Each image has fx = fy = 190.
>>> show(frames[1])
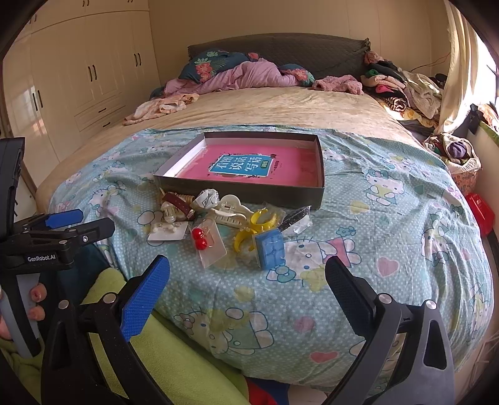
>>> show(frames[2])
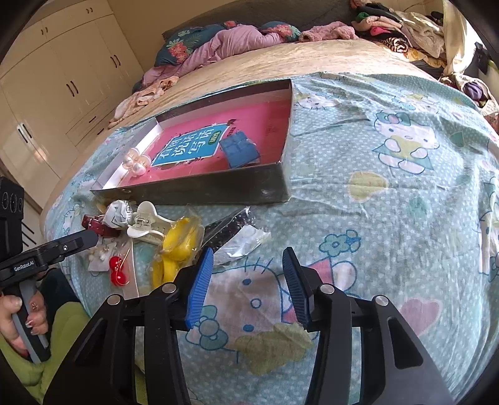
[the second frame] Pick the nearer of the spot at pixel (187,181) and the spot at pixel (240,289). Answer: the spot at pixel (240,289)
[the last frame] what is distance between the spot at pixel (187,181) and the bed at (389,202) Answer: 17cm
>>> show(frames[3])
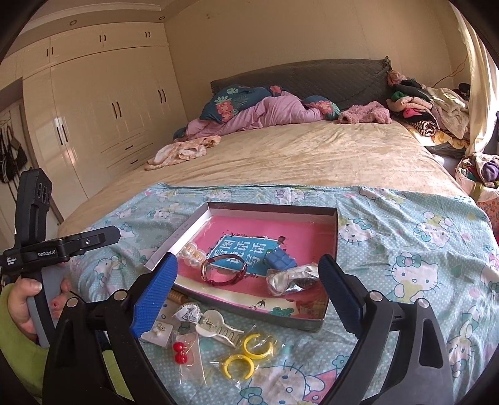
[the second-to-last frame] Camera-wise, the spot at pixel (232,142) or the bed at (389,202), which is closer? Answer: the bed at (389,202)
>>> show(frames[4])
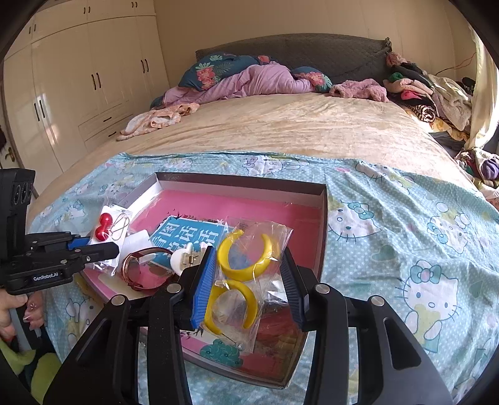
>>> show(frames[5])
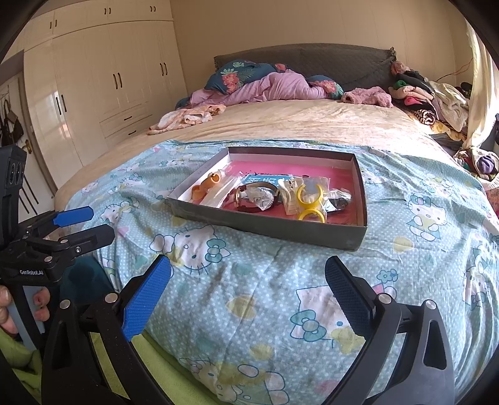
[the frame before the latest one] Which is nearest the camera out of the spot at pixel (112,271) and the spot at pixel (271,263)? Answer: the spot at pixel (271,263)
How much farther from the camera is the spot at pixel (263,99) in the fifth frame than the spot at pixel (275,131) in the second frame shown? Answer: 120cm
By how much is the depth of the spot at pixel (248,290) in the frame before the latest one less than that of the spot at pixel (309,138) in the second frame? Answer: 10cm
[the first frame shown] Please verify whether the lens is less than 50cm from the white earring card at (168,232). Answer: yes
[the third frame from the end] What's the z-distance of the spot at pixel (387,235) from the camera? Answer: 28cm
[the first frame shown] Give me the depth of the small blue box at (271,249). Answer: 21cm
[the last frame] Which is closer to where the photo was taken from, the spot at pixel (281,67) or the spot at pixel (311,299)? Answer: the spot at pixel (311,299)
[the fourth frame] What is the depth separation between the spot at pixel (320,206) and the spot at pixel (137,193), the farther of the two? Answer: 6cm
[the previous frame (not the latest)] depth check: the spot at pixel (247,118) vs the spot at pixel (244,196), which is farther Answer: the spot at pixel (247,118)
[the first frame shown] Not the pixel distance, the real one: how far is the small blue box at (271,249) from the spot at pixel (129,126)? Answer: 116cm
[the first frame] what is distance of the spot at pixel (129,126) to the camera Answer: 93cm
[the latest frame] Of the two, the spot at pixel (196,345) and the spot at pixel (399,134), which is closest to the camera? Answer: the spot at pixel (196,345)
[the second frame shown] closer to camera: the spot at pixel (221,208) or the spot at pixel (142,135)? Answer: the spot at pixel (221,208)
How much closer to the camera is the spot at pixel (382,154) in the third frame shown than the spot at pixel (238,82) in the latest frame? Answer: 71cm
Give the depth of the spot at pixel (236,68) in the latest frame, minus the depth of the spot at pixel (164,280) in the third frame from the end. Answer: 121cm
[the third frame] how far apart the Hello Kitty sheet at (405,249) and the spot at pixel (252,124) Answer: 148cm
